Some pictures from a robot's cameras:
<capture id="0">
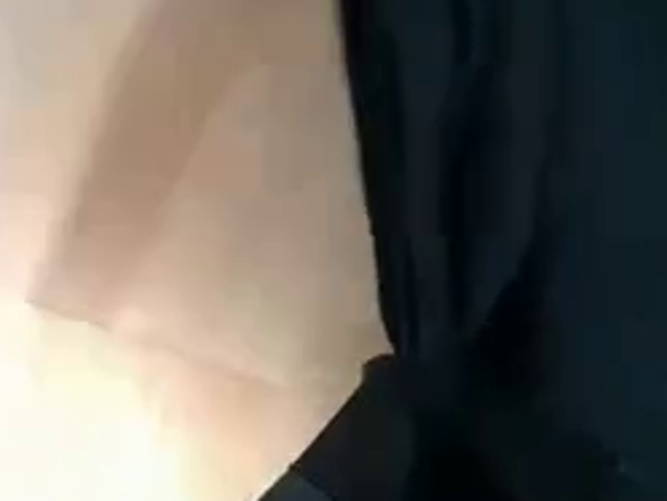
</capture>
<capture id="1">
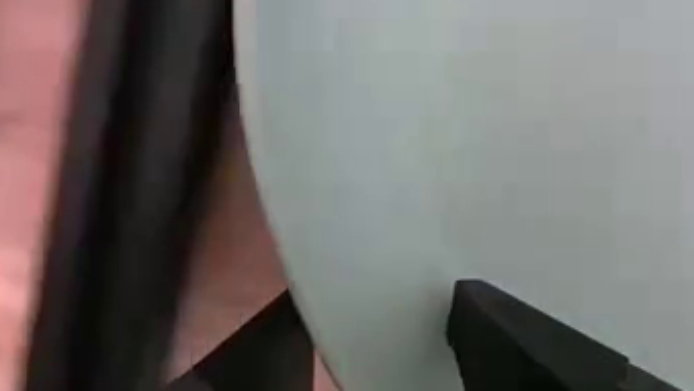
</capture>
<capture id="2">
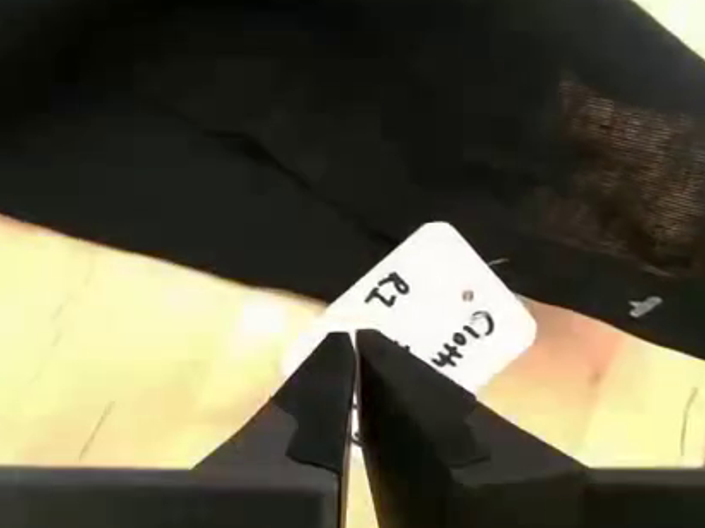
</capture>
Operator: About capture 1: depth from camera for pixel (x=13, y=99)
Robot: Pixel (x=13, y=99) sits 11.4 centimeters from the camera.
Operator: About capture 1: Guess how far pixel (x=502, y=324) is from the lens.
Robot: From the lens, pixel (x=502, y=324) is about 8.6 centimeters away.
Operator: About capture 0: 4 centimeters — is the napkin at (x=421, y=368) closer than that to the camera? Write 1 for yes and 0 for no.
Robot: 0
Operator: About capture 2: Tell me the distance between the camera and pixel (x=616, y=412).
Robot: Along the camera's viewing axis, pixel (x=616, y=412) is 14.2 centimeters out.
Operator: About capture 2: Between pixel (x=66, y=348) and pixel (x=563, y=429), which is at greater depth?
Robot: Between pixel (x=66, y=348) and pixel (x=563, y=429), the one lying at greater depth is pixel (x=563, y=429).
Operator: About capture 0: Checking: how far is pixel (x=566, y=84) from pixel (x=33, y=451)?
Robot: Pixel (x=566, y=84) and pixel (x=33, y=451) are 10.5 centimeters apart.
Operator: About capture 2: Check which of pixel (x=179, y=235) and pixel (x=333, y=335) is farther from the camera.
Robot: Comparing how far pixel (x=179, y=235) and pixel (x=333, y=335) are from the camera, the farther is pixel (x=179, y=235).
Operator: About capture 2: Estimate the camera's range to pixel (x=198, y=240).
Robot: The camera sees pixel (x=198, y=240) at a depth of 12.5 centimeters.
